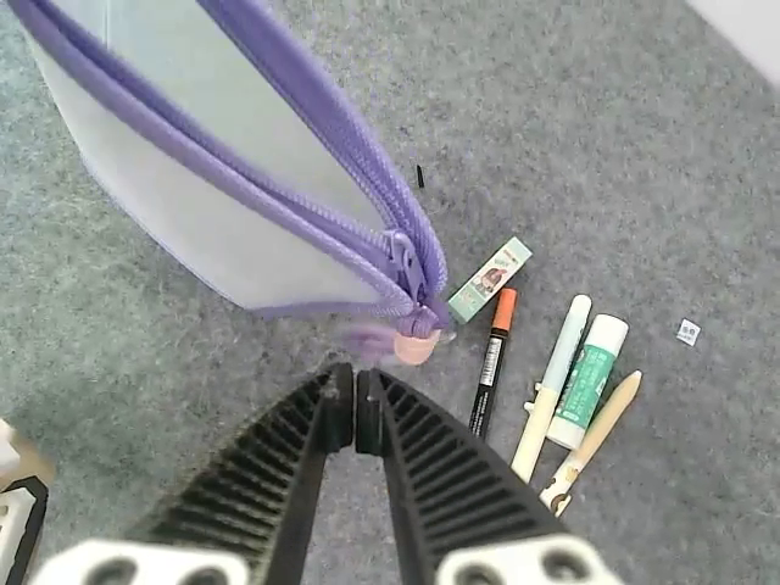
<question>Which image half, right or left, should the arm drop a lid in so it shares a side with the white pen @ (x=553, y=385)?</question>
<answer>Right</answer>
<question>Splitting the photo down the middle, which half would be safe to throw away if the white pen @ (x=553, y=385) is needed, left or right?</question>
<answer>Left</answer>
